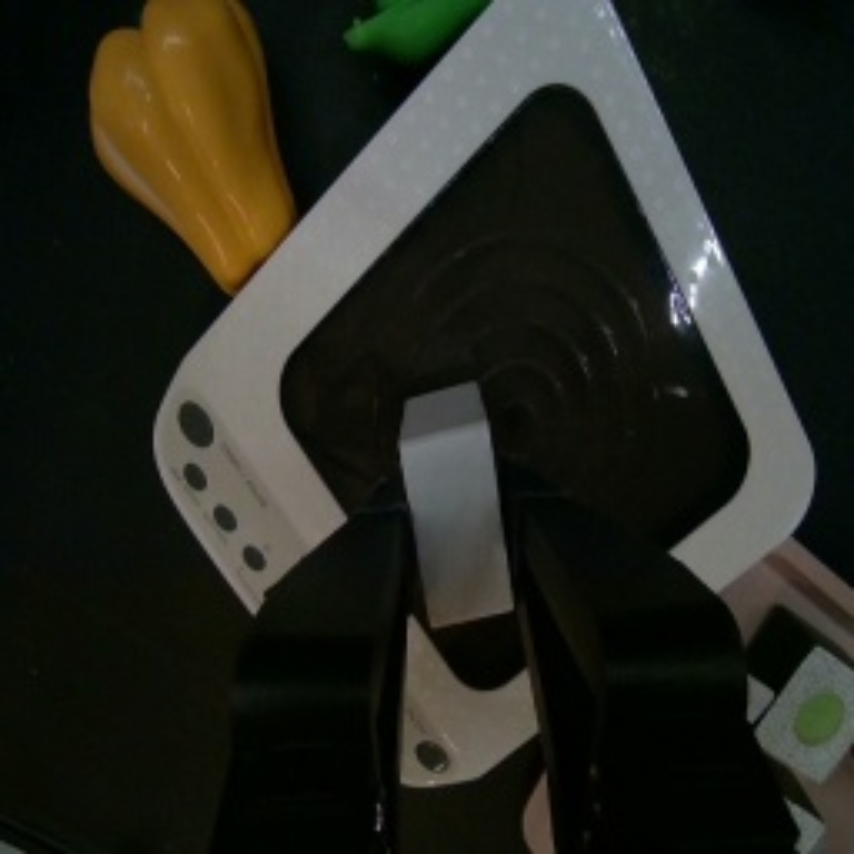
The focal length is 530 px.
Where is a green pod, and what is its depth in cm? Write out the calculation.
Location: (405, 31)
Edges: (348, 31), (462, 31)
Span in pixels = 462 − 348 = 114 px
True span ≈ 3.6 cm
Depth = focal length × true span / span in pixels = 530 × 3.6 / 114 = 16.7 cm
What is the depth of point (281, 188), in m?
0.176
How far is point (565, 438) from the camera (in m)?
0.192
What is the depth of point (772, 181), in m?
0.175
